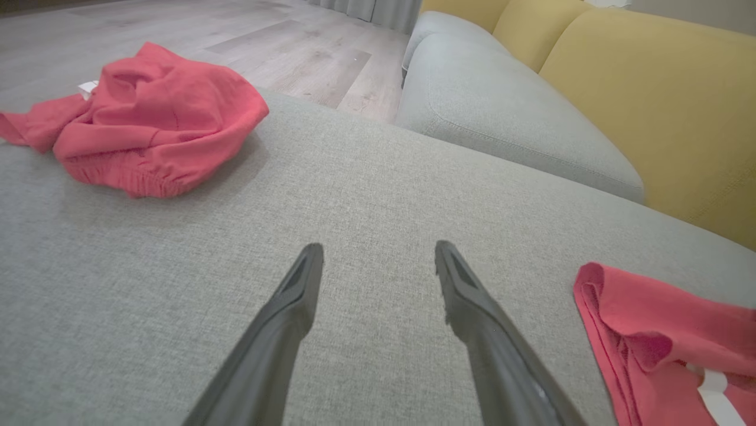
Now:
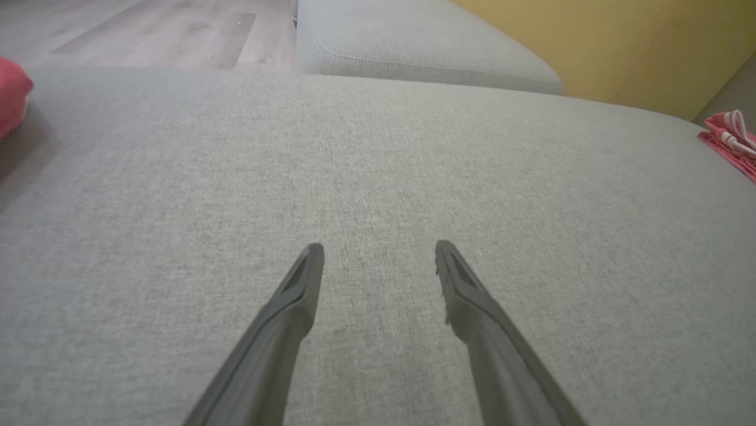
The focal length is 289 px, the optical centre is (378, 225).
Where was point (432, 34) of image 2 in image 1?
[530, 118]
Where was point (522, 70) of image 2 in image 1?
[607, 169]
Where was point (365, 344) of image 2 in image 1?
[456, 353]
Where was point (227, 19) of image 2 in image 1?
[346, 54]
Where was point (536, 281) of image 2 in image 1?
[583, 355]
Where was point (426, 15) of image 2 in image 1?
[527, 98]
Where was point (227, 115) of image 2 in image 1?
[373, 162]
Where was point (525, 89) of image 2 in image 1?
[607, 186]
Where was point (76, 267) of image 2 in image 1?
[285, 244]
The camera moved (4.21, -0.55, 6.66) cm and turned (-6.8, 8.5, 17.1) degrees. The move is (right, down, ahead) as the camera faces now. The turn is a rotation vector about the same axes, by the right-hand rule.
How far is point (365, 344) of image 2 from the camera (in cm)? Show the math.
Match in image 1: (456, 353)
Lens distortion: small
With the camera's turn undone = (456, 353) rotated by (6.8, -8.5, -17.1) degrees = (436, 291)
Shift in x = 436 - 365 = 71 px
Pixels from centre = 436 - 378 = 58 px
Depth = (focal length · move right - pixels from centre · move ahead) / shift = (289 · 4.21 - 58 · 6.66) / 71 = (1216.69 - 386.28) / 71 = 830.41 / 71 = 11.7 cm
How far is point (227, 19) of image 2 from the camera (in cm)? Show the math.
Match in image 1: (346, 54)
Lens distortion: small
With the camera's turn undone = (346, 54) rotated by (6.8, -8.5, -17.1) degrees = (236, 22)
Shift in x = 236 - 227 = 9 px, too small to triangulate
Depth ≈ 166.3 cm
